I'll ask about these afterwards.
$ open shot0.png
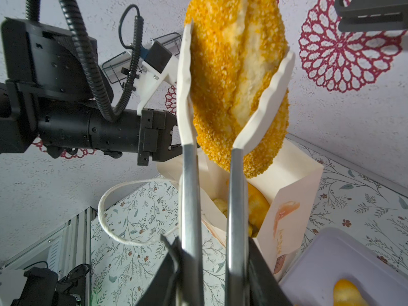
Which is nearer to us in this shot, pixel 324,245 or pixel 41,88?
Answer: Pixel 41,88.
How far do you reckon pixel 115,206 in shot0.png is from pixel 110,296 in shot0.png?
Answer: About 27.0 cm.
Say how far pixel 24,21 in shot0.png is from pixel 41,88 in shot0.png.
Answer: About 5.1 cm.
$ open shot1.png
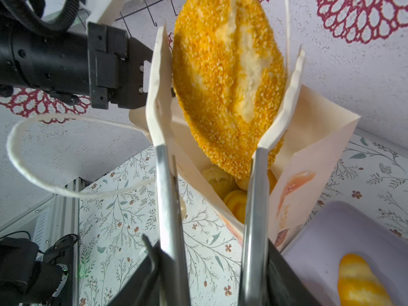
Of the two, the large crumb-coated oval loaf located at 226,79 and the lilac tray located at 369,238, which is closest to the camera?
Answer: The large crumb-coated oval loaf.
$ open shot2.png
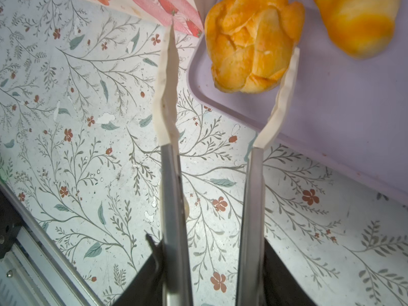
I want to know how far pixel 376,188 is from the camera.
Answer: About 13.5 cm.
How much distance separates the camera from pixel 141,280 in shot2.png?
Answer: About 6.6 cm.
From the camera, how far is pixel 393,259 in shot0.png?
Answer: About 29.9 cm.
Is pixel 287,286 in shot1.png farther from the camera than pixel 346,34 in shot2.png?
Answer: No.
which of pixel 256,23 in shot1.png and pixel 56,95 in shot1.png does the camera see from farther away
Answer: Pixel 56,95 in shot1.png.
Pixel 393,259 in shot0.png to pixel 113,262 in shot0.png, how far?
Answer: About 63.2 cm.
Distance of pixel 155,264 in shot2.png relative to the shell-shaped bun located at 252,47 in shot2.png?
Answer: About 14.9 cm.
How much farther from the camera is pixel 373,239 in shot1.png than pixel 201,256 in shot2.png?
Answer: 8.1 cm.
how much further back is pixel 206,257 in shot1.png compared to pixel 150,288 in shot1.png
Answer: About 27.5 cm.
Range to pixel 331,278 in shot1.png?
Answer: About 26.1 cm.
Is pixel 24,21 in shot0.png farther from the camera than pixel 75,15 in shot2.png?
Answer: No.
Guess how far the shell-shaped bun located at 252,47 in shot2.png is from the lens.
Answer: About 13.4 cm.
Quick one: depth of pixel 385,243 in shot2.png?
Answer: About 13.4 cm.
